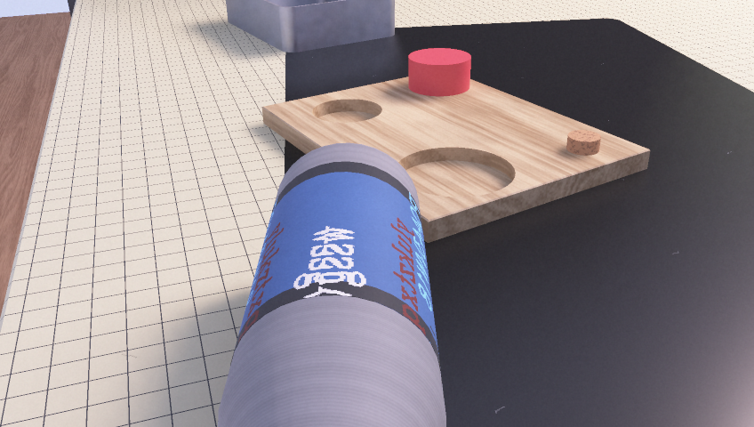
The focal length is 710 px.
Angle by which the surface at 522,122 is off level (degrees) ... 0
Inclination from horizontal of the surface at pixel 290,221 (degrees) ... 32
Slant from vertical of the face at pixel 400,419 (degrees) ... 39
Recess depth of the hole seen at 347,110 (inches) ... 0.3
